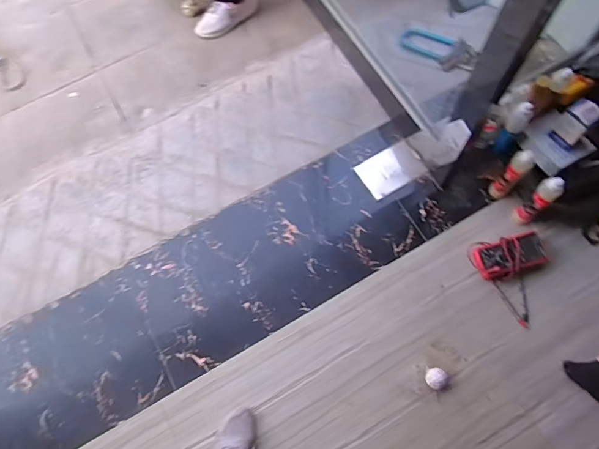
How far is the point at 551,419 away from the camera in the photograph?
106.9 centimetres

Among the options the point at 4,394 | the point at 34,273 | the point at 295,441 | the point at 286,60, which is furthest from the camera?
the point at 286,60

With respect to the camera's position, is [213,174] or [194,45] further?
[194,45]

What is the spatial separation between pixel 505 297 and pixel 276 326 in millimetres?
661

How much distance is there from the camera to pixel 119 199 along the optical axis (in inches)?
55.73

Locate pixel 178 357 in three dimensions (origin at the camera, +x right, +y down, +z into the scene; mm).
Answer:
(-321, 356, 1158)

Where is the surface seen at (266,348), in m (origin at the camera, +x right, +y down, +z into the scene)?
(-0.087, 0.330, 1.141)

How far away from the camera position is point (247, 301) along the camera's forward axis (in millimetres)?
1208

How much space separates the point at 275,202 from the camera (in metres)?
1.314

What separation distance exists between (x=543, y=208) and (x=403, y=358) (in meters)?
0.583

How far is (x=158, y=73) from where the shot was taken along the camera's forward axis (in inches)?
66.96

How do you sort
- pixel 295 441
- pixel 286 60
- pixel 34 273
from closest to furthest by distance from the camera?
pixel 295 441 → pixel 34 273 → pixel 286 60

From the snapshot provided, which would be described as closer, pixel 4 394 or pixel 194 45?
pixel 4 394

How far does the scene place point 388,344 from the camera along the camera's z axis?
113.6 centimetres

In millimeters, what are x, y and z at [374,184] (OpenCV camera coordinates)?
(236, -125, 1325)

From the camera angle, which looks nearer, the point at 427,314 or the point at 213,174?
the point at 427,314

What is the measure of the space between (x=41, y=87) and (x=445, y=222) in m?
1.586

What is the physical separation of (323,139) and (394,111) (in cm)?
24.5

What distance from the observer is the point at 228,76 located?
5.621 feet

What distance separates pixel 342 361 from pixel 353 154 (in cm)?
64.1

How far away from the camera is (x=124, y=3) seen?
1.824 m

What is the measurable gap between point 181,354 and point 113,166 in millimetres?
718

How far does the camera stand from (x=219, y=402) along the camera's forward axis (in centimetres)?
109.2
